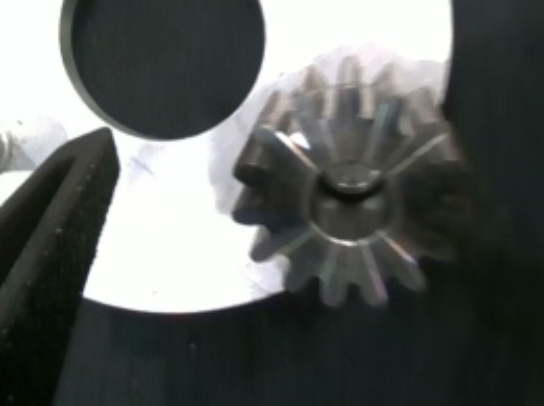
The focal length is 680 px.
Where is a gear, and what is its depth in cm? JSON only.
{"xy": [349, 169], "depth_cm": 11.8}
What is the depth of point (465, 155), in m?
0.170
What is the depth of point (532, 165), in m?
0.169
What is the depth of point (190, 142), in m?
0.167
